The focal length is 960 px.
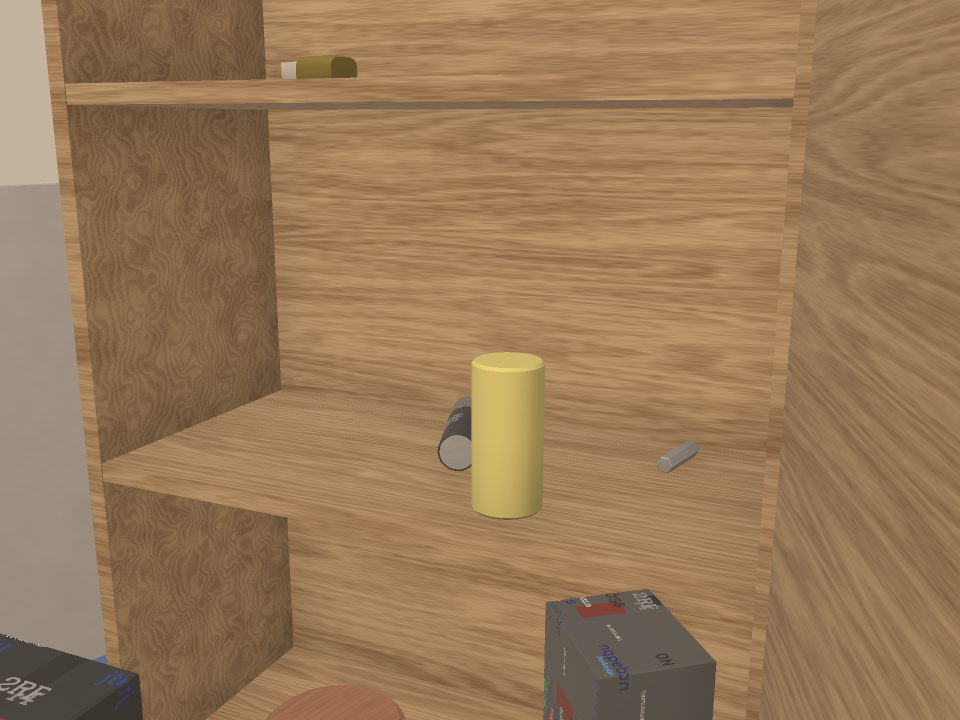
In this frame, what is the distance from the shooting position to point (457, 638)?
0.64m

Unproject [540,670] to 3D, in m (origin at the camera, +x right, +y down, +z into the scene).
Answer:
(0.039, 0.201, 0.621)

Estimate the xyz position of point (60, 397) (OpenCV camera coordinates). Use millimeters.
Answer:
(-431, 39, 983)

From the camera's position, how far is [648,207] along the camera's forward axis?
0.53m

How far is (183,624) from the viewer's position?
1.930 ft

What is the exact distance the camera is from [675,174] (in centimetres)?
51.7

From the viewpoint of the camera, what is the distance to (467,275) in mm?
581

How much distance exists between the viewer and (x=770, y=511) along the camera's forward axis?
0.37m

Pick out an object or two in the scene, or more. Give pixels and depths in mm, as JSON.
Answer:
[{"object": "battery", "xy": [457, 437], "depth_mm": 499}]

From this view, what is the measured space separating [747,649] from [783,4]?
0.36 meters

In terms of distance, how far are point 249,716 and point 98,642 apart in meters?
0.52

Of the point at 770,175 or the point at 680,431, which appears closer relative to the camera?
the point at 770,175

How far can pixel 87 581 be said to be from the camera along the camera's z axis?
40.88 inches

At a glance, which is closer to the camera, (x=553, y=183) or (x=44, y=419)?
(x=553, y=183)

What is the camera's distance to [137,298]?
1.724 feet

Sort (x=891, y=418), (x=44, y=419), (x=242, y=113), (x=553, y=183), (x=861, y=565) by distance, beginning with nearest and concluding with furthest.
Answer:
(x=891, y=418) < (x=861, y=565) < (x=553, y=183) < (x=242, y=113) < (x=44, y=419)

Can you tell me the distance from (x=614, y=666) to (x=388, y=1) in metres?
0.39

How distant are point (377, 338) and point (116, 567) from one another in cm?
20.6
